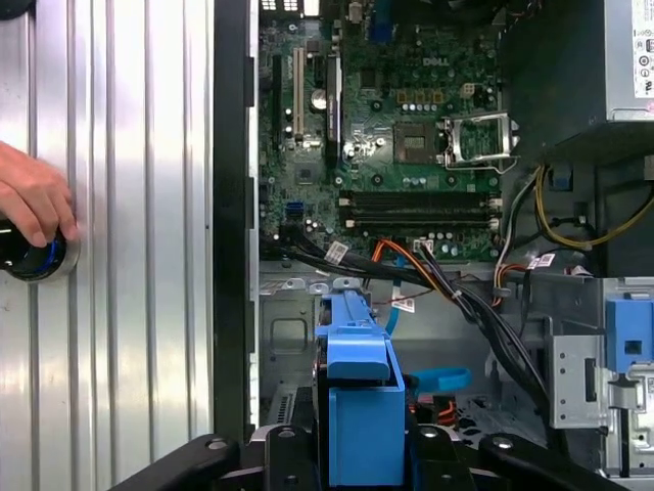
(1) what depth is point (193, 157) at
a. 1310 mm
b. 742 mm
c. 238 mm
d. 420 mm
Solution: d
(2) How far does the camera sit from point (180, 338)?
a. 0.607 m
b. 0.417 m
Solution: b
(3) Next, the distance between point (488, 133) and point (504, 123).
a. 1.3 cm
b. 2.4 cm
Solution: b
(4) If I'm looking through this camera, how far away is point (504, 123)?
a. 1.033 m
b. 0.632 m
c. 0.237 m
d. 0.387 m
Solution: d
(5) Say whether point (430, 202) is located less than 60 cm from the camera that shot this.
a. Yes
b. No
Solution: a
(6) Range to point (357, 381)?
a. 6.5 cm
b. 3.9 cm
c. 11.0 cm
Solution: c
